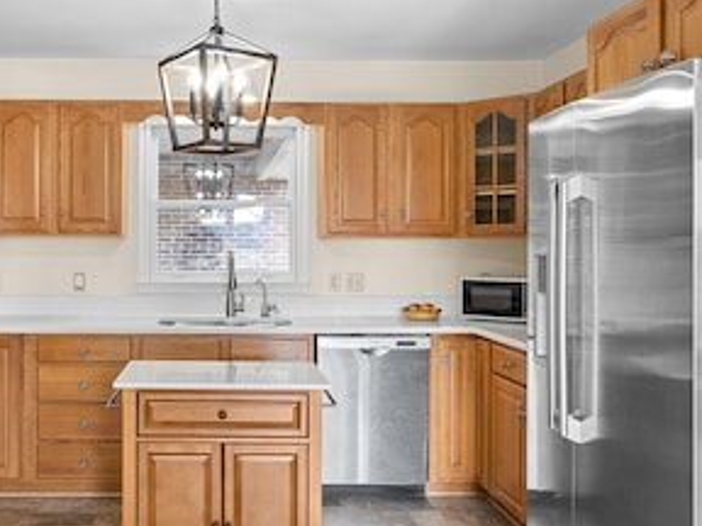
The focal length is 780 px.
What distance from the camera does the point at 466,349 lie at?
4389 mm

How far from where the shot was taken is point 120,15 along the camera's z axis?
369cm

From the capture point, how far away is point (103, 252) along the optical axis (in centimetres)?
463

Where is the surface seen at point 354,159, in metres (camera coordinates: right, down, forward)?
(0.00, -0.62, 4.65)

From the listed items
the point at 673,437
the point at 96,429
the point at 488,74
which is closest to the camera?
the point at 673,437

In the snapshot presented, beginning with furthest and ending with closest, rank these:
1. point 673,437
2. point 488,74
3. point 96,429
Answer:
point 488,74, point 96,429, point 673,437

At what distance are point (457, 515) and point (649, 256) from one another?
92.6 inches

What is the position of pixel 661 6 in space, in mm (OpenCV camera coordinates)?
(927, -787, 2525)

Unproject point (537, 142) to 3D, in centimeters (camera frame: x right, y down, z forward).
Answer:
(66, -44, 296)

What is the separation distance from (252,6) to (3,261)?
2231mm

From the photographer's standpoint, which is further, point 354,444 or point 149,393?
point 354,444

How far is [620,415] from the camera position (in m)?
2.33

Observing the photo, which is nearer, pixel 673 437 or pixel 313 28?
pixel 673 437

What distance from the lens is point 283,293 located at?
189 inches

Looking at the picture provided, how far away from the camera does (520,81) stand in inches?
198

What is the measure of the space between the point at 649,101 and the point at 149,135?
316 centimetres

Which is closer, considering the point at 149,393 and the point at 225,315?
the point at 149,393

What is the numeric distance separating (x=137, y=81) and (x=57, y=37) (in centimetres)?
64

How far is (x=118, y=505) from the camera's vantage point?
3.97m

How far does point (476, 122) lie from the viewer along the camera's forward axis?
4.70m

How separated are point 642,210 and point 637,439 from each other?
618 millimetres

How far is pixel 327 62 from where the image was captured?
481cm

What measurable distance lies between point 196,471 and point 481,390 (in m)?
2.16
